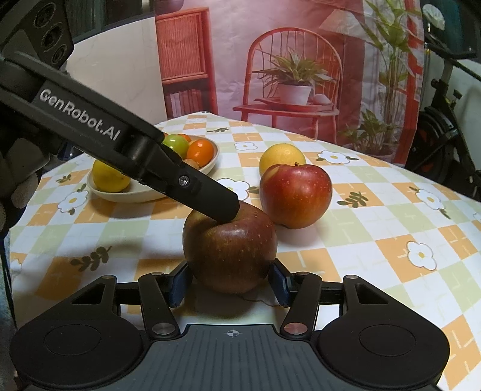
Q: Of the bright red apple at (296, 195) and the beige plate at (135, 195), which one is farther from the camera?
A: The beige plate, I'd say.
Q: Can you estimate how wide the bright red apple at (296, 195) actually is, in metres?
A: Somewhere near 0.064 m.
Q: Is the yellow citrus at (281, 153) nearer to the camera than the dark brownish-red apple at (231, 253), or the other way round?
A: Pretty sure it's the dark brownish-red apple.
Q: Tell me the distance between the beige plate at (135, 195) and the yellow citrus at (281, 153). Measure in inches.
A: Somewhere around 6.4 in.
